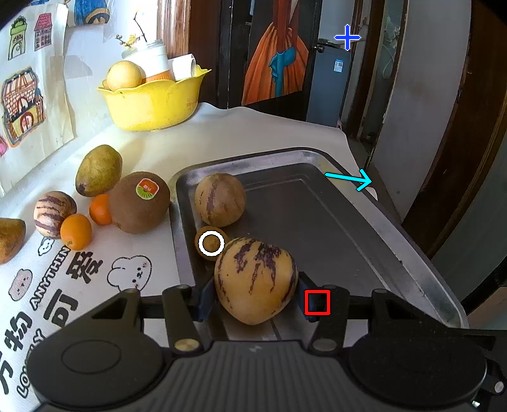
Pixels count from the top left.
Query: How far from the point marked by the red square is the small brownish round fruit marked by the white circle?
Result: They're about 9.6 cm apart.
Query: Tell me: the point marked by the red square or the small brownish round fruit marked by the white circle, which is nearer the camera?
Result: That would be the point marked by the red square.
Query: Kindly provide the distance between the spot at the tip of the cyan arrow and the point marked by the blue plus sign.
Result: I'd say 142.9 cm.
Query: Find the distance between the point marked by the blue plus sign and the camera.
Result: Its depth is about 155.8 cm.
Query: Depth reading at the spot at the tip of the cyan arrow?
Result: Approximately 147.6 cm.
